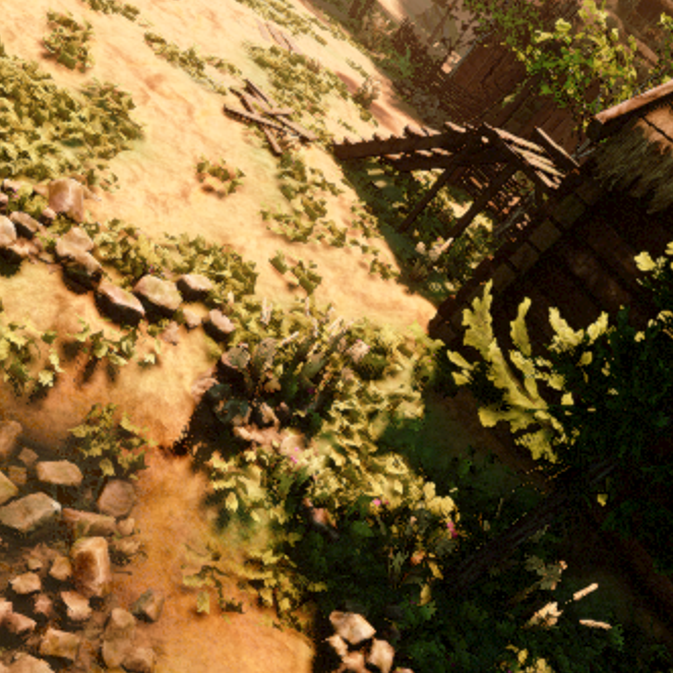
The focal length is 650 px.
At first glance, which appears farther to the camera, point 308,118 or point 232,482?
point 308,118

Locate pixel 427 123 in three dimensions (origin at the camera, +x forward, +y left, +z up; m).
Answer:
(20.81, -2.50, 6.19)

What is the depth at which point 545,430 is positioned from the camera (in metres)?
6.53

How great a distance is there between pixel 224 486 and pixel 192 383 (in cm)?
141

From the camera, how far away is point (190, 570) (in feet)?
20.4

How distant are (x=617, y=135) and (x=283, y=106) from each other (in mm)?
7219

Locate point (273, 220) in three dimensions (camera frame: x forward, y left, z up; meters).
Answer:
(10.42, 1.06, 1.76)

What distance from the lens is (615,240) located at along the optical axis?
8.65m

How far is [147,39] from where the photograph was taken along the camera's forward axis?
39.7 feet

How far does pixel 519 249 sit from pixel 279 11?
13.9 meters

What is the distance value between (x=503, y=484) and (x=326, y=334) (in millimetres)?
3067

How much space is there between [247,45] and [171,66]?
13.0 feet

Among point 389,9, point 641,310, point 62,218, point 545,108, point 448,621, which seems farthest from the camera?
point 389,9

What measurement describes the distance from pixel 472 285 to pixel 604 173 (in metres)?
2.19

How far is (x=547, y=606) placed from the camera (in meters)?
7.03

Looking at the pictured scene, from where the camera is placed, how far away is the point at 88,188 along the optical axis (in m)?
8.49

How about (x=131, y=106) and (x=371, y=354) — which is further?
(x=131, y=106)

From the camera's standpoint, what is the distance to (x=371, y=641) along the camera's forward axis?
637 cm

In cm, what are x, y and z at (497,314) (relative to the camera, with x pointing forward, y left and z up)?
(959, -215, 25)

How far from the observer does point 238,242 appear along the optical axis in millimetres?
9678

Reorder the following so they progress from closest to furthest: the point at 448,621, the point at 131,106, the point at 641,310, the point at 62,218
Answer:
the point at 448,621
the point at 62,218
the point at 641,310
the point at 131,106

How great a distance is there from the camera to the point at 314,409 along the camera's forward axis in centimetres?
798
